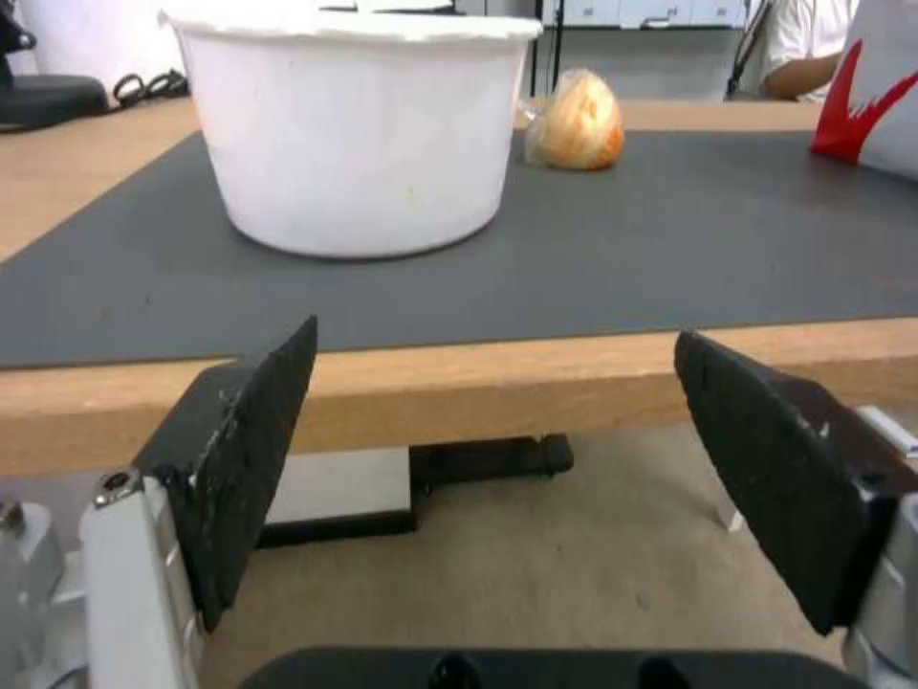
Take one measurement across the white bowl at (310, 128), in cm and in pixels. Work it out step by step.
Physical span ≈ 18.3 cm
Opposite edges: (200, 120), (510, 144)
Span in the image = √((510 − 200)² + (144 − 120)²) = 311 px
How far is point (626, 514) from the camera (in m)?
1.233
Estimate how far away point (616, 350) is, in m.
0.223
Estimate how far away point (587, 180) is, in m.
0.409
